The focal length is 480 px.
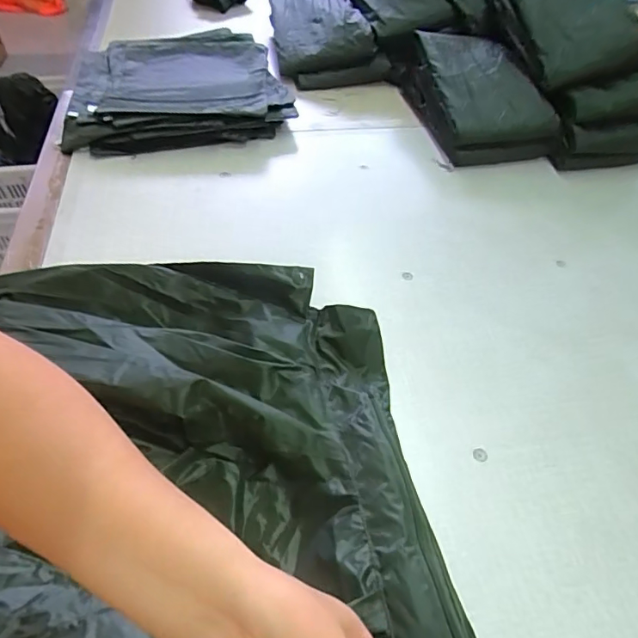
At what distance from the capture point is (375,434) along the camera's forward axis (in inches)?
16.77

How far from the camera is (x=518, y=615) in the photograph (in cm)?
39.1

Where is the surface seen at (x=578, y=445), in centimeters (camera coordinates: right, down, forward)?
(26.4, 12.9, 48.8)

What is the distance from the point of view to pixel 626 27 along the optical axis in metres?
0.775

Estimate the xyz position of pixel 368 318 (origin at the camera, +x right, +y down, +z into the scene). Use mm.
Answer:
(56, 0, 539)

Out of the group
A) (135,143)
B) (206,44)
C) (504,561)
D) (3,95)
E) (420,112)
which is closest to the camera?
(504,561)

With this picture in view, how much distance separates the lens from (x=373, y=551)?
1.190 feet

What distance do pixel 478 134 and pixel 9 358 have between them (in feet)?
2.462

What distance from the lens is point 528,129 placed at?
78.3cm

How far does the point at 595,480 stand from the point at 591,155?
57.2 centimetres

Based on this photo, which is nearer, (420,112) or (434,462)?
(434,462)

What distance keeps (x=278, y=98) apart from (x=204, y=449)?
0.621 metres

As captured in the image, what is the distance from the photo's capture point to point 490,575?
40.7 cm

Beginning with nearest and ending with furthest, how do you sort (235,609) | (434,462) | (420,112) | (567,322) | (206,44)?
(235,609) < (434,462) < (567,322) < (420,112) < (206,44)

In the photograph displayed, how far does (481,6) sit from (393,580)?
38.68 inches

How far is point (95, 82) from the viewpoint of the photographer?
868 millimetres

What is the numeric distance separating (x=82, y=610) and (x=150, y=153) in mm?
637

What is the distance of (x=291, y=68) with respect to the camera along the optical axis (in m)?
0.925

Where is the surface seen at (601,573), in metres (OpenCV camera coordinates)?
(0.243, 0.220, 0.413)

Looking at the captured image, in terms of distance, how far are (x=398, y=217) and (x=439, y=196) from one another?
0.085m

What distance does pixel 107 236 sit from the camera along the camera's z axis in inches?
28.06

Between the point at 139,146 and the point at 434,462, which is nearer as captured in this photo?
the point at 434,462
